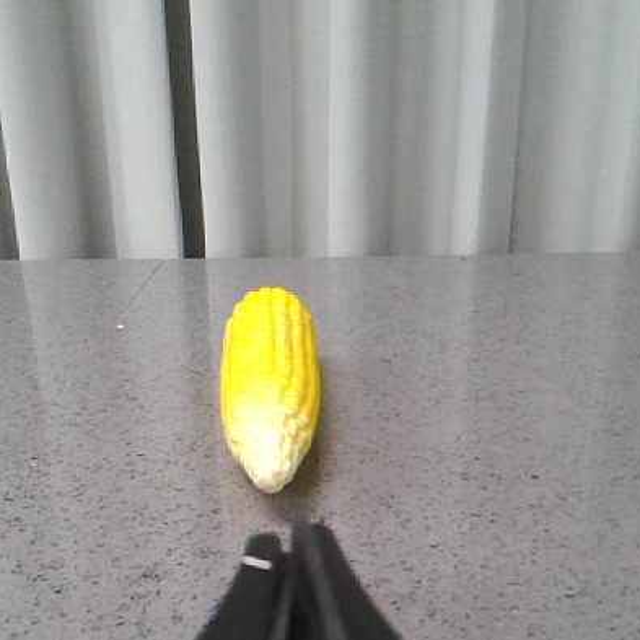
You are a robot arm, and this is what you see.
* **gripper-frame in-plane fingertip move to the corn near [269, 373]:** 0.009m left and 0.053m down
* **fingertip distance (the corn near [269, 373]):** 0.237m
